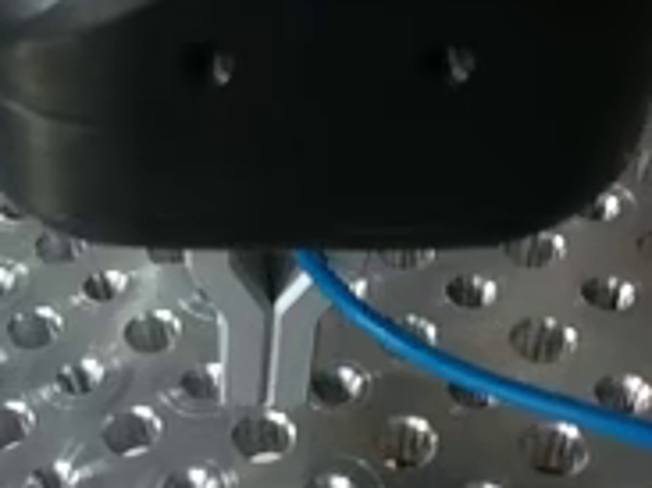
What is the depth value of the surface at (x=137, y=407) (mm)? The camera is 162 mm from the surface at (x=137, y=407).
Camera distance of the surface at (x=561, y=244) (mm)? It's roughly 183 mm from the lens.
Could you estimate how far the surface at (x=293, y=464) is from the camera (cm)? Roughly 15.4 cm from the viewpoint.
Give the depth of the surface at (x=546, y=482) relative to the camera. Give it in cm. The depth is 15.1 cm.
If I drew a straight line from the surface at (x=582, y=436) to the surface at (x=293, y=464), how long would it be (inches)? They're about 1.6 in apart.
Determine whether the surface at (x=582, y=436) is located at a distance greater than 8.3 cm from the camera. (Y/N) Y.
